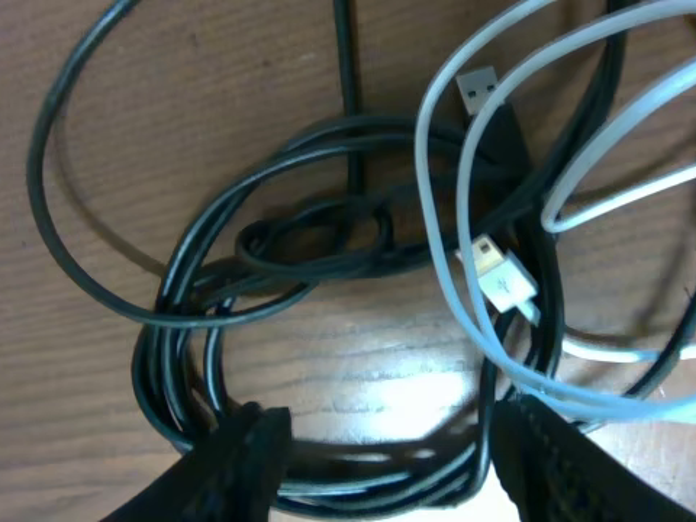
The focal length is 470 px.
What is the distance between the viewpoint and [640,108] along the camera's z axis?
126mm

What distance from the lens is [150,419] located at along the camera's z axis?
0.16 m

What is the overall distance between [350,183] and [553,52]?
0.07 m

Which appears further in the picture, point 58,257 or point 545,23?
point 58,257

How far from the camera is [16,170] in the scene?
174 millimetres

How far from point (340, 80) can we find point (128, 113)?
7.3 centimetres

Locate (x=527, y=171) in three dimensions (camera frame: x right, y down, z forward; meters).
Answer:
(0.052, -0.026, 0.133)

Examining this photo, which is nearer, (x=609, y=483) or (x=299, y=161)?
(x=609, y=483)

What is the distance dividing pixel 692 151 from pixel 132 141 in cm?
17.7

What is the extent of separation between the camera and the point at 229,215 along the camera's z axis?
15.4 centimetres

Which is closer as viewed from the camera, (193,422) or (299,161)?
(299,161)

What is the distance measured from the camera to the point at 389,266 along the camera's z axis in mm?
139

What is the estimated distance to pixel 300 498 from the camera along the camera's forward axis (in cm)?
15.9

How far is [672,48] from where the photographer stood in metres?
0.13

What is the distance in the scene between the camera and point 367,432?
0.16m

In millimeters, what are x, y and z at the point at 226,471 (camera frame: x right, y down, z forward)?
(-18, 32, 73)

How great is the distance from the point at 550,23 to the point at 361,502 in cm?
16.0
